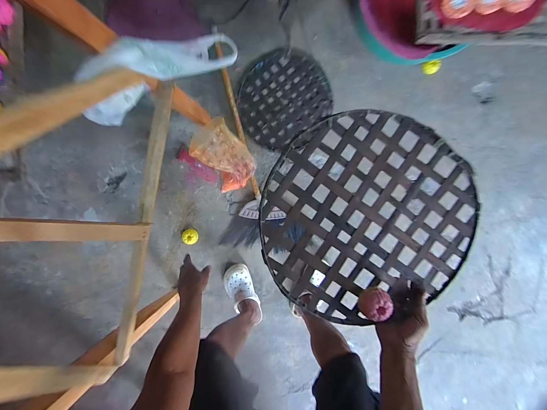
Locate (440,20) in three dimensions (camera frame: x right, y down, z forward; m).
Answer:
(0.473, -0.523, 0.729)

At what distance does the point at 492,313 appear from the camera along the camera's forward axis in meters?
1.026

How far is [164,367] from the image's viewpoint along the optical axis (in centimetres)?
37.4

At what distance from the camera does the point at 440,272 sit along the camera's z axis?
0.500m

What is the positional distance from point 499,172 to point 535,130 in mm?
180

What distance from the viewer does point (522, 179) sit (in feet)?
3.298

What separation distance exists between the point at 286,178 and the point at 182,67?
0.263m

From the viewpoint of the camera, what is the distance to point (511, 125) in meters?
0.988

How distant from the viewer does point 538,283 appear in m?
1.010

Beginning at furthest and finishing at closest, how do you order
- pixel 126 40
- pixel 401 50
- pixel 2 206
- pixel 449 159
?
pixel 2 206, pixel 401 50, pixel 449 159, pixel 126 40

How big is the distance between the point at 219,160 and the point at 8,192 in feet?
2.621

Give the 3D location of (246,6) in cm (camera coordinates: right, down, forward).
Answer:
(-9.7, -70.8, 91.6)

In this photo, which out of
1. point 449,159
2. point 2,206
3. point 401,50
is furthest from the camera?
point 2,206

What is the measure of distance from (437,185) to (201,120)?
27.01 inches

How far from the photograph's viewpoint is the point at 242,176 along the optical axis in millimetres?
954

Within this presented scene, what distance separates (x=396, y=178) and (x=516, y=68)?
927 mm

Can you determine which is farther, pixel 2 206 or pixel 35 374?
pixel 2 206

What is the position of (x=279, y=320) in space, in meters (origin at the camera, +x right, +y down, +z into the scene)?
(0.024, 0.463, 1.031)

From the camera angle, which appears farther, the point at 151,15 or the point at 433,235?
the point at 151,15

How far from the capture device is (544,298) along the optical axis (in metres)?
1.018

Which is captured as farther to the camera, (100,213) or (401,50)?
(100,213)

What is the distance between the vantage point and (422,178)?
0.487 metres

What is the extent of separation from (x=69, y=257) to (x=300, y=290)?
3.256 feet
